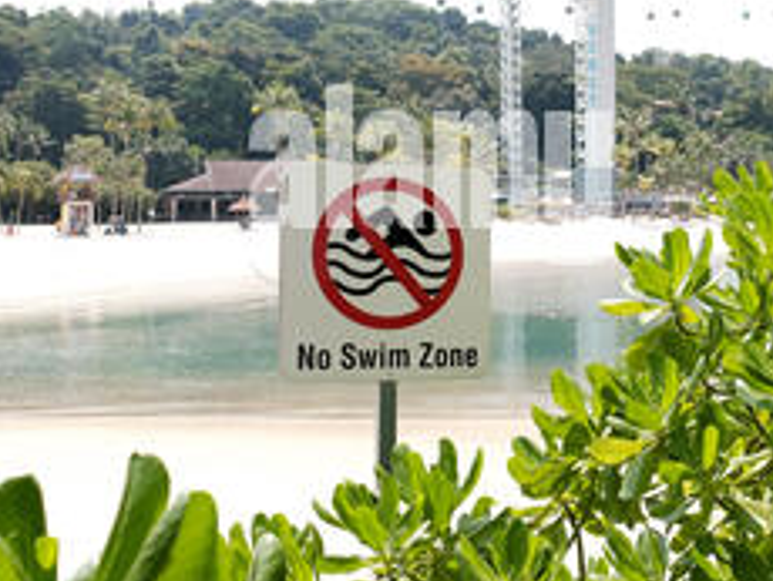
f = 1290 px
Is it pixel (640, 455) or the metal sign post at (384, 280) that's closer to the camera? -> pixel (640, 455)
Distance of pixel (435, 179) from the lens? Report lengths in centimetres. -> 274.8 centimetres
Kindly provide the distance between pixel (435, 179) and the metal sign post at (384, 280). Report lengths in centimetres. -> 25.3 centimetres
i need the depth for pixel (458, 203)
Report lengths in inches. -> 108.1 inches
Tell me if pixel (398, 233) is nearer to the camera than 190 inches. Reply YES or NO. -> YES
